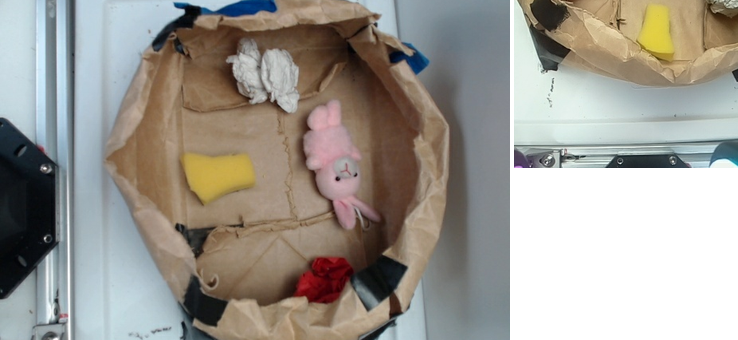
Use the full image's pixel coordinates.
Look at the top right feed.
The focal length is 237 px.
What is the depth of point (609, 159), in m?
0.286
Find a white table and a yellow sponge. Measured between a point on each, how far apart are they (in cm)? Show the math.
White table: at (646, 113), depth ≈ 28.5 cm
Yellow sponge: at (655, 34), depth ≈ 25.9 cm
Gap across the image ≈ 9.1 cm
Depth gap = 28.5 − 25.9 = 2.6 cm
Total distance = √(gap across the image² + depth gap²) = √(9.1² + 2.6²) = 9.5 cm
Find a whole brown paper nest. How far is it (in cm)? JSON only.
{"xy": [611, 48], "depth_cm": 17.2}
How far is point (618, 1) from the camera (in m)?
0.288
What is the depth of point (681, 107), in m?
0.284
